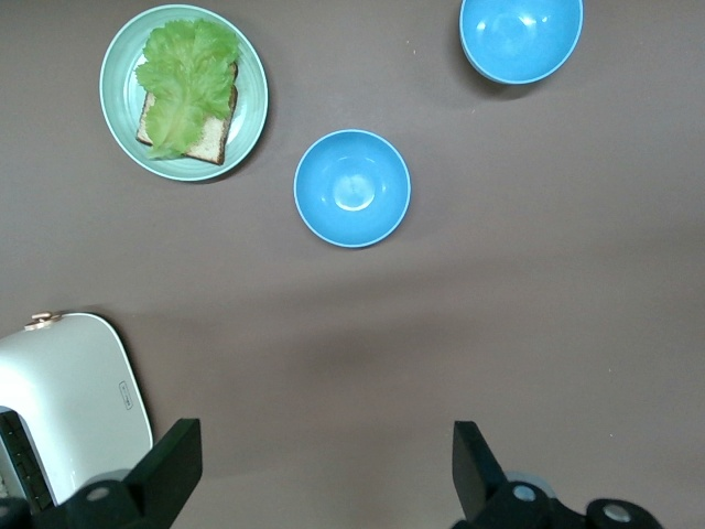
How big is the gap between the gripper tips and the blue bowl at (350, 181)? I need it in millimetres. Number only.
403
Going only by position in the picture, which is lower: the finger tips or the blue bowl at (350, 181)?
the finger tips
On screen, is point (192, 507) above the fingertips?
no
